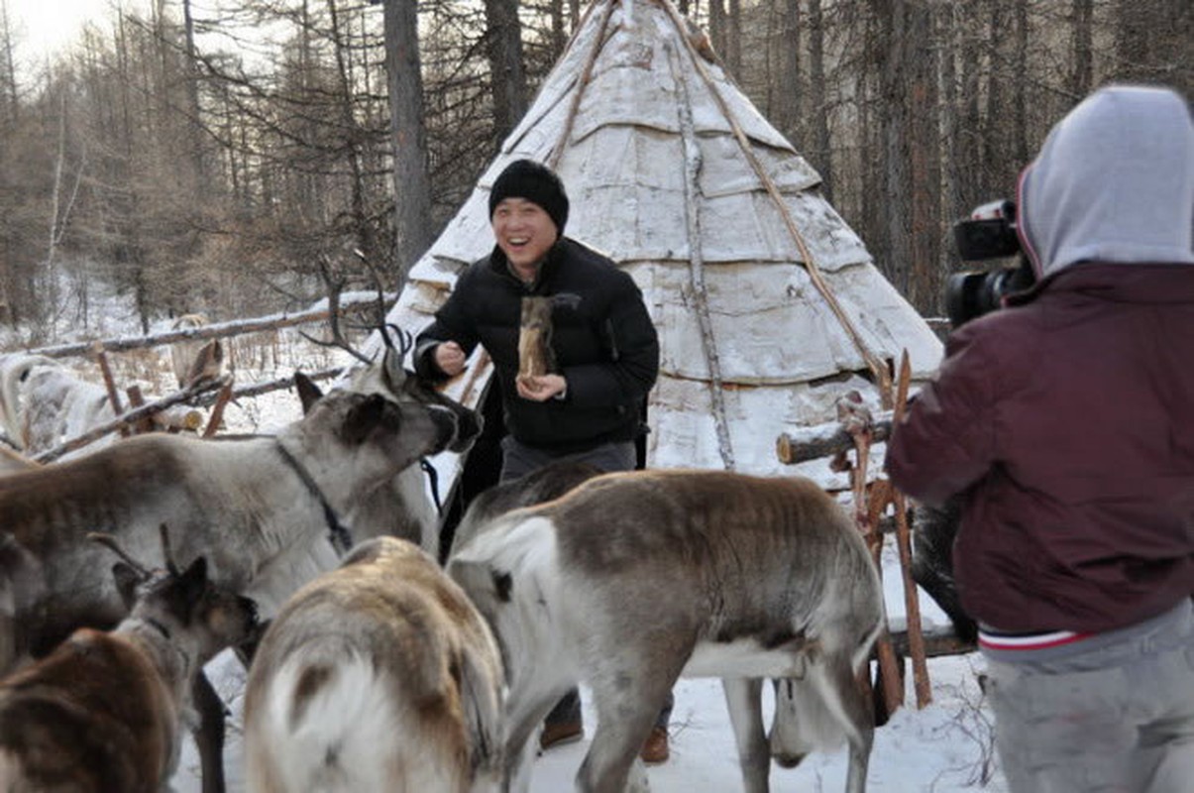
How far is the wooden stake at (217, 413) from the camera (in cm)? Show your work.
Endpoints: (230, 380), (208, 437)
True span ~ 39.9 cm
Span in the image = sqrt((230 - 208)**2 + (437 - 380)**2) = 61 px
Focal length ~ 1100 px
Distance = focal length * true span / span in the image = 1100 * 39.9 / 61 = 719.5 cm
